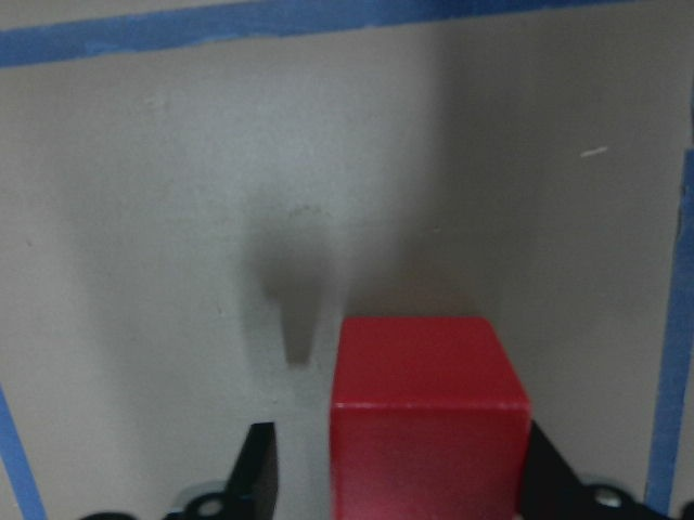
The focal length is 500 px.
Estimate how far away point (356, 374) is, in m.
0.133
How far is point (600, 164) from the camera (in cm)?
14.9
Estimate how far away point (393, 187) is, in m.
0.153
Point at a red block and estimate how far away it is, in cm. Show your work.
Pixel: (429, 411)
Edge pixels: (331, 418), (529, 418)
Apparent size = 529 - 331 = 198 px
True size ≈ 4.8 cm
Distance from the camera = focal length × true size / apparent size = 500 × 4.8 / 198 = 12.1 cm
